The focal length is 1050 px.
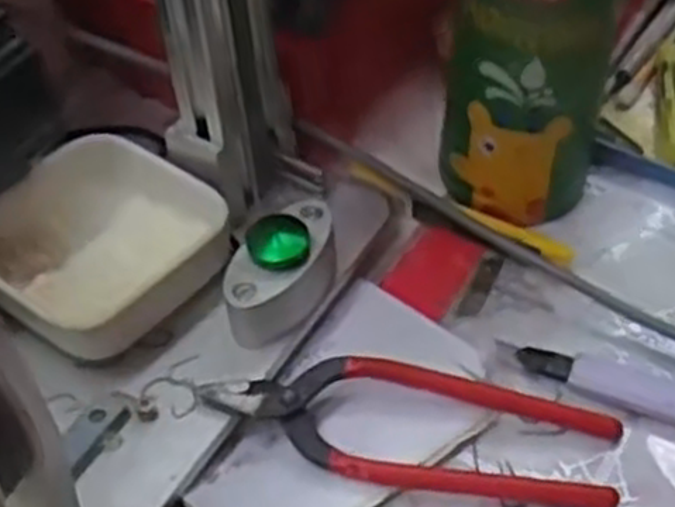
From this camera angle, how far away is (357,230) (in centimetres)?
43.5

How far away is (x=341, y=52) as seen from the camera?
18.65 inches

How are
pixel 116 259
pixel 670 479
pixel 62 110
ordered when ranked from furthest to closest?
pixel 62 110
pixel 116 259
pixel 670 479

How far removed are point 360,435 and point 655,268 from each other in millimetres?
153

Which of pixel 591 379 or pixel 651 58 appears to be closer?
pixel 591 379

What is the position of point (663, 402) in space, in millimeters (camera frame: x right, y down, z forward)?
(123, 56, 388)

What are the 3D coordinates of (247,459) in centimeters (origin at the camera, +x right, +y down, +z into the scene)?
(-3.2, 7.3, 37.4)

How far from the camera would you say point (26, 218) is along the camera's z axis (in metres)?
0.423

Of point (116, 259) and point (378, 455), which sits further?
point (116, 259)

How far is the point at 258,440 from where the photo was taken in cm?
38.0

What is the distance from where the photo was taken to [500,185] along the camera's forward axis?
1.444 ft

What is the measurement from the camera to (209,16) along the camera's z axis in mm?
371

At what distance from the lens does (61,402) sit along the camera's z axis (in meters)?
0.376

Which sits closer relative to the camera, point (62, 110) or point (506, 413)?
point (506, 413)

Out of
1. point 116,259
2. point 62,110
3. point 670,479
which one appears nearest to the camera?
point 670,479

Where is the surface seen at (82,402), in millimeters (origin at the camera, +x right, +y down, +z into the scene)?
(-89, 53, 377)

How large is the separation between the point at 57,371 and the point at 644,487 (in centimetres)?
21.5

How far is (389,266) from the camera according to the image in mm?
440

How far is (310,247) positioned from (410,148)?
0.359 ft

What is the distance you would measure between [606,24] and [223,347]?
0.189 metres

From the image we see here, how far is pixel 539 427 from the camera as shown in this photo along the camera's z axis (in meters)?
0.386

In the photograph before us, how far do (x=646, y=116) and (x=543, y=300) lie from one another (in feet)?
0.401

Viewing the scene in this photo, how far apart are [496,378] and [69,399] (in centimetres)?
15.6
